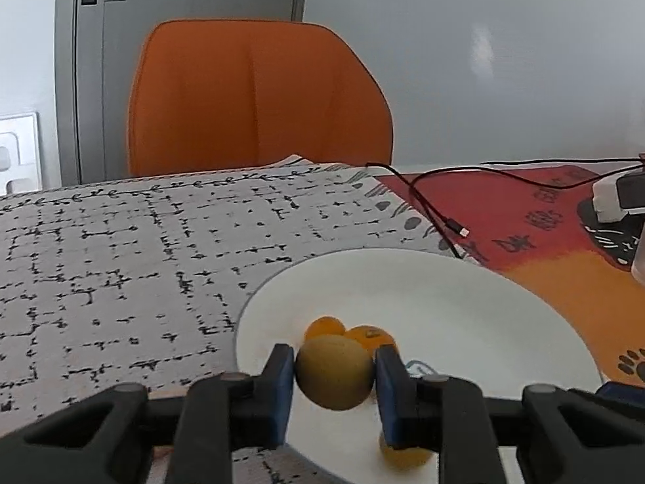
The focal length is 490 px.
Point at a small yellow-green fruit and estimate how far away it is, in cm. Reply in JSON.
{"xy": [332, 366], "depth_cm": 13.3}
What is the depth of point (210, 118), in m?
0.72
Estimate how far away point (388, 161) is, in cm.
87.5
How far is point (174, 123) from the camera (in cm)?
66.8
